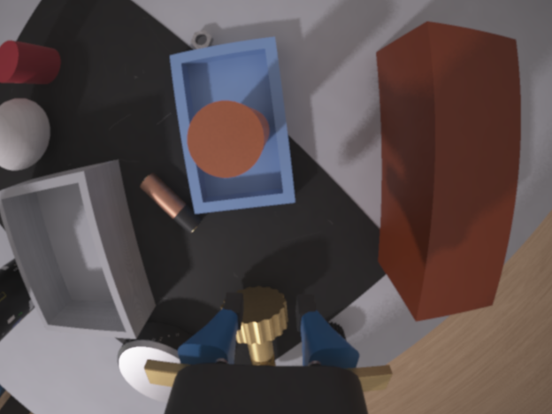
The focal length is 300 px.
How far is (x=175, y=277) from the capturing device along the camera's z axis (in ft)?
0.765

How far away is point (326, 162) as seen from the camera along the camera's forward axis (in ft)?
0.679

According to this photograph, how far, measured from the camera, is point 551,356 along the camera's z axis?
135.2 cm

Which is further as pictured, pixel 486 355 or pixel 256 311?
pixel 486 355

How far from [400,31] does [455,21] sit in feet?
0.170

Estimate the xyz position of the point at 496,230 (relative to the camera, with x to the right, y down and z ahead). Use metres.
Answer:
(0.123, 0.012, 0.137)

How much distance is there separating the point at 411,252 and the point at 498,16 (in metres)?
0.214

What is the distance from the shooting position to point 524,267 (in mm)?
1127

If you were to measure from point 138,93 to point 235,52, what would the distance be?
0.257 feet

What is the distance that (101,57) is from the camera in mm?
182

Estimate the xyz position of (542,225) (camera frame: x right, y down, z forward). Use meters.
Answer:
(1.294, 0.076, 1.064)

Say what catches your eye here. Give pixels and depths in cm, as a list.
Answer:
- tray (252, 89): 19.0 cm
- bolt (262, 322): 19.1 cm
- block (448, 164): 12.7 cm
- battery (171, 203): 20.1 cm
- can (154, 347): 21.5 cm
- nut (200, 34): 17.7 cm

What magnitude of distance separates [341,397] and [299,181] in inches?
5.94

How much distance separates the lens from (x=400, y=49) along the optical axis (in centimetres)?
14.4

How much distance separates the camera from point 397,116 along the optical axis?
0.166m

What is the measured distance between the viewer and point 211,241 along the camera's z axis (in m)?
0.224
